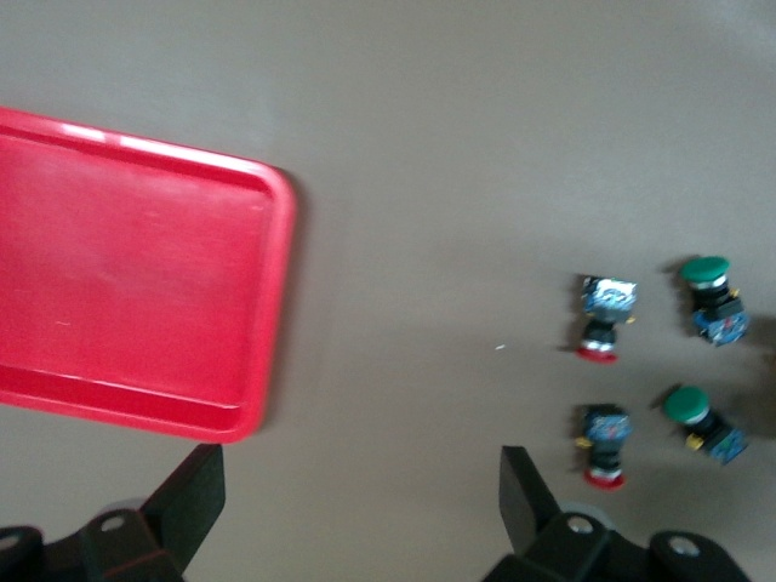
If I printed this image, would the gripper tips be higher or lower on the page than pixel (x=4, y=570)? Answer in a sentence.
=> In the image, the gripper tips appear higher than pixel (x=4, y=570).
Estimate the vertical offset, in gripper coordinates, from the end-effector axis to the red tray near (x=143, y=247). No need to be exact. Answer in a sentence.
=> In the tool frame, the vertical correction needed to align with the red tray near (x=143, y=247) is 3 inches up.
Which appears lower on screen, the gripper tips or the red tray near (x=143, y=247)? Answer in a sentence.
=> In the picture, the gripper tips appear lower than the red tray near (x=143, y=247).
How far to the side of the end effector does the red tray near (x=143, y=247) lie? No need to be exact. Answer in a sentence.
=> The left/right gap between the gripper fingers and the red tray near (x=143, y=247) measures 9 inches left.
